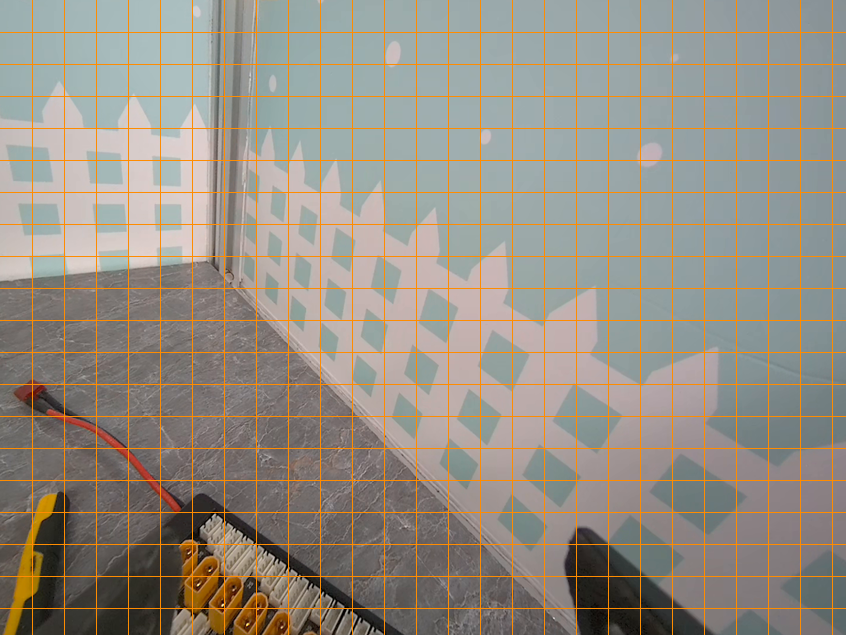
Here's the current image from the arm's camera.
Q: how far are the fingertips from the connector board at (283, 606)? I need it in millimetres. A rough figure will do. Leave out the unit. 124
